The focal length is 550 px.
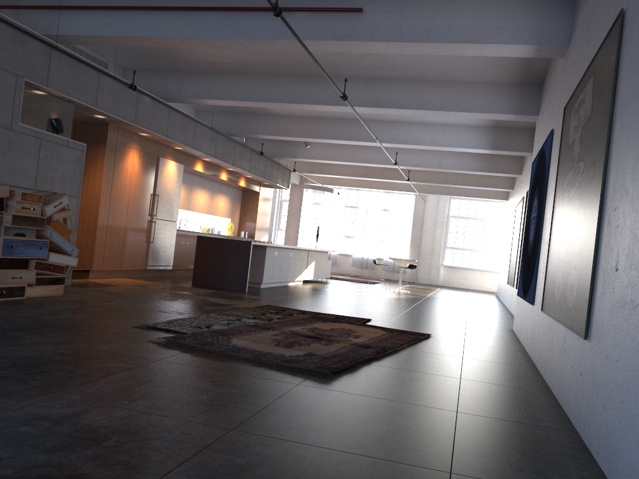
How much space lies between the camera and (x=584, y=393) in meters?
3.43

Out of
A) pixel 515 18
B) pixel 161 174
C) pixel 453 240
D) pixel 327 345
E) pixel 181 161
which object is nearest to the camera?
pixel 327 345

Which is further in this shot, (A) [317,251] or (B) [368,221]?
(B) [368,221]

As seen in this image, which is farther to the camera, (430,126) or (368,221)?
(368,221)

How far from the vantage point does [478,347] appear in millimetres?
6683

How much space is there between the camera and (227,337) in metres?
5.30

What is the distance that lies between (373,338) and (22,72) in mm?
5588

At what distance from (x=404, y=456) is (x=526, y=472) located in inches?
23.3

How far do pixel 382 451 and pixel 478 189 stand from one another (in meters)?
18.4

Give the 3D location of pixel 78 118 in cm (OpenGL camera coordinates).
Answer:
(-450, 227, -938)

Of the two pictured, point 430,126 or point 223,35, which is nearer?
point 223,35

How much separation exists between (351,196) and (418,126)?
40.1 ft

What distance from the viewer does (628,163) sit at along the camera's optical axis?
9.88 feet

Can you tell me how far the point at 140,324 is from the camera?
18.5 ft

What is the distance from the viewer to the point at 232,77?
10.1 m

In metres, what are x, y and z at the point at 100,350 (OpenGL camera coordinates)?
(-1.86, -0.76, -4.24)

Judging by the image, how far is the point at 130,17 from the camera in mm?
7275

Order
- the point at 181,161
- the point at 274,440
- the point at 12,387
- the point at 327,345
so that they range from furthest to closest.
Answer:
the point at 181,161 > the point at 327,345 > the point at 12,387 > the point at 274,440

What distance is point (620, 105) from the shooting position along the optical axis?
334cm

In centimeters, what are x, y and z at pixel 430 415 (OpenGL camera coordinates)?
(56, -103, -349)

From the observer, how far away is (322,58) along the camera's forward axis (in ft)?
28.8

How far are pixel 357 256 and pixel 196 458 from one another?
21.4m

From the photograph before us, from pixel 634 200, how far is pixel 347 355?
292cm
